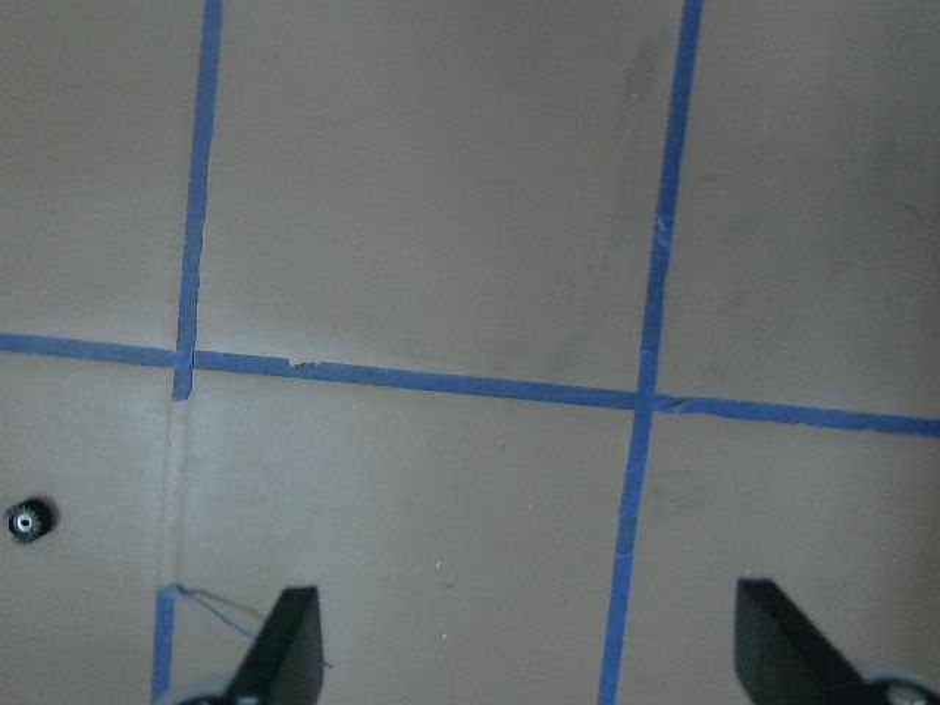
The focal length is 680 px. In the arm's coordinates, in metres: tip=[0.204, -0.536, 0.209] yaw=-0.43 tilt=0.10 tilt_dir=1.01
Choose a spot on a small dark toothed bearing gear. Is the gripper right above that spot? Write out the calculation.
Small dark toothed bearing gear: pixel (31, 520)
Spot straight below the gripper: (491, 454)
Gap right in the picture: about -0.246 m
Gap up in the picture: about -0.029 m
Picture right, in the arm's axes = (cos(yaw), sin(yaw)) = (cos(-0.43), sin(-0.43)) = (0.909, -0.417)
Picture up, in the arm's axes = (-sin(yaw), cos(yaw)) = (0.417, 0.909)
Move = gap right * picture right + gap up * picture up = -0.246 * (0.909, -0.417) + (-0.029) * (0.417, 0.909) = (-0.236, 0.076) m
Target = tip + move = (0.204, -0.536) + (-0.236, 0.076) = (-0.032, -0.460) m
Length of the move = sqrt((-0.236)^2 + 0.076^2) = 0.248 m
Lined up (within 0.02 m)? 0.248 >= 0.02, so no
